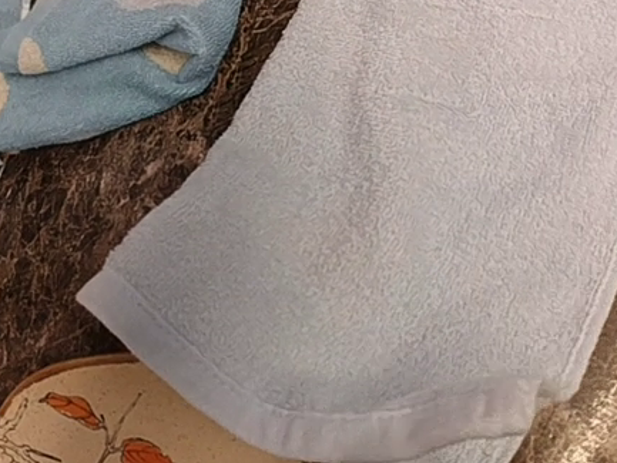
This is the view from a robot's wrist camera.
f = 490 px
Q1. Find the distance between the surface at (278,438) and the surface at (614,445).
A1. about 0.121 m

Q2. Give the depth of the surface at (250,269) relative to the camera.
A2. about 0.175 m

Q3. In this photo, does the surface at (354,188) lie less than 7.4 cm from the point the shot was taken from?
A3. no

